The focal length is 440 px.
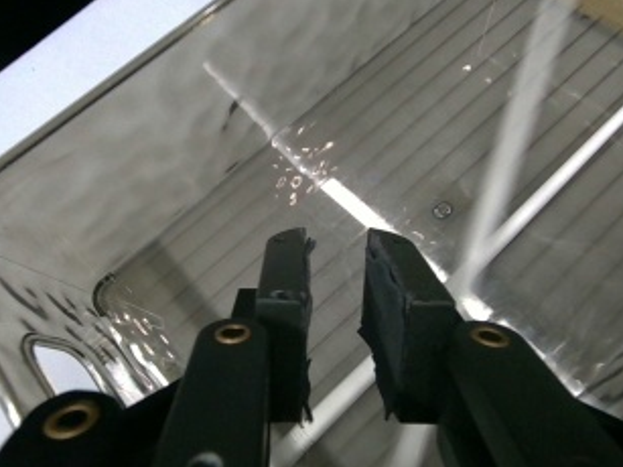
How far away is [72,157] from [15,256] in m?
0.04

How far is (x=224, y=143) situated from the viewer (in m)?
0.17

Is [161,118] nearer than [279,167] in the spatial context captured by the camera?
Yes

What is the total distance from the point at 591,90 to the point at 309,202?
12.5cm

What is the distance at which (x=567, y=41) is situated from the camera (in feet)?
0.64

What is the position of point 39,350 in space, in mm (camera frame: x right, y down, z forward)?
(-73, 31, 114)

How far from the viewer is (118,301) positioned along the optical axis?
0.18m

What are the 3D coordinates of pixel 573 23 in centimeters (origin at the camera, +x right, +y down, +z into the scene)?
(11.5, -9.2, 19.7)

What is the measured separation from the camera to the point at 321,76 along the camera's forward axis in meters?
0.19

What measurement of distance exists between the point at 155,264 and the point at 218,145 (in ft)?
0.18

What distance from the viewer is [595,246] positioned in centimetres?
16.4

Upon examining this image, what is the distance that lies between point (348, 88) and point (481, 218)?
82 millimetres

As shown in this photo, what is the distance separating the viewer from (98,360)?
0.14 meters

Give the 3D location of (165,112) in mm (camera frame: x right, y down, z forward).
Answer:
(-48, -39, 142)

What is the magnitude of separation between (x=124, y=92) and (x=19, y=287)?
6.7 centimetres

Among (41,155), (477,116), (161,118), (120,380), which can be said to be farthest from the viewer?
(477,116)

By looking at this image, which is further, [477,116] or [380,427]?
[477,116]

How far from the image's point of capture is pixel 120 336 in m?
0.17

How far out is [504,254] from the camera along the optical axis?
166 millimetres

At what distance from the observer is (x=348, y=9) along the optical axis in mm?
169

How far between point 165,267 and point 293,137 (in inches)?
3.07

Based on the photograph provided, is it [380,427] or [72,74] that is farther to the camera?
[72,74]

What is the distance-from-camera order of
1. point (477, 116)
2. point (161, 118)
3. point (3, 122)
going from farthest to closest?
point (3, 122), point (477, 116), point (161, 118)
